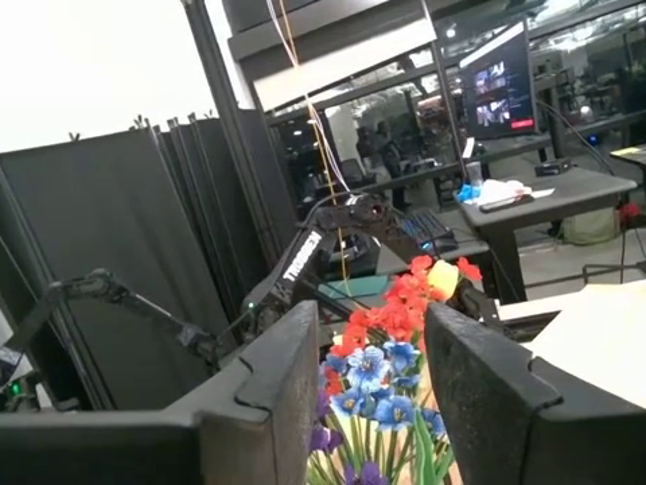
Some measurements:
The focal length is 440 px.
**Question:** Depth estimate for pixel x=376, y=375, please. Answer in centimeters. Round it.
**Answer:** 35 centimeters

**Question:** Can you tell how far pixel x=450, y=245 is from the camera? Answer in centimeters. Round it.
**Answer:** 133 centimeters

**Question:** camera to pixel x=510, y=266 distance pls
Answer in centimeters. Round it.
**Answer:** 129 centimeters

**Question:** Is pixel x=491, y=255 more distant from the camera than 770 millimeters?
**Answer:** Yes

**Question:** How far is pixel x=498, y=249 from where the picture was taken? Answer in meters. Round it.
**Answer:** 1.28 meters

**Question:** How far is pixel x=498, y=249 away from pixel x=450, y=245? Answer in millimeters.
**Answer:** 141 millimeters

